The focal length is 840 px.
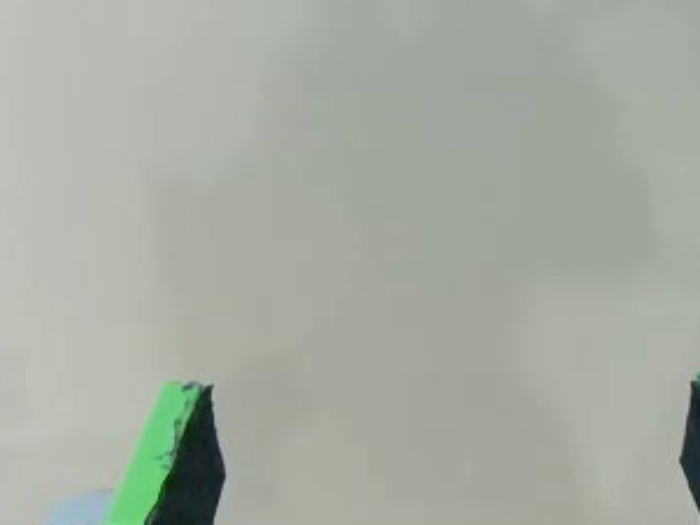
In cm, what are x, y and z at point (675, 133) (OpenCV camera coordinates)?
(10.1, -3.9, 24.7)

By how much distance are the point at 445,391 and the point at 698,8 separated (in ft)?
0.482

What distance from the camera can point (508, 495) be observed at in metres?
0.259

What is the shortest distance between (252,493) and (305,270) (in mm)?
77

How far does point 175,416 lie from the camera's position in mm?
137

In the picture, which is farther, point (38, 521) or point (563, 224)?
point (38, 521)

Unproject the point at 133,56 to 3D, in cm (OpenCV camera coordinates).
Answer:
(-7.6, -7.0, 28.2)

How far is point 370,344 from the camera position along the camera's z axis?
0.874 ft

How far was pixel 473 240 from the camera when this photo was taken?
0.260 metres

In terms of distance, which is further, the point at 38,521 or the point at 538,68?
the point at 38,521

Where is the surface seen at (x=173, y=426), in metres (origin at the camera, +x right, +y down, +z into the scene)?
(-0.029, 0.027, 0.135)

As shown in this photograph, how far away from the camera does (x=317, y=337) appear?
270 millimetres

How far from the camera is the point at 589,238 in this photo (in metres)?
0.253

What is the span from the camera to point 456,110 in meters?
0.260

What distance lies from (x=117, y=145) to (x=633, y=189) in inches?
6.78

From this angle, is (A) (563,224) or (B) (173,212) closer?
(A) (563,224)

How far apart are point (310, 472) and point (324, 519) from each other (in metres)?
0.016

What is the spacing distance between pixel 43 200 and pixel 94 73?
49 mm

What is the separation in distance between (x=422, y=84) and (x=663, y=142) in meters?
0.079

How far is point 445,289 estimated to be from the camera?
10.30 inches

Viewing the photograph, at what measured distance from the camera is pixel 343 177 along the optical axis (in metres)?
0.268
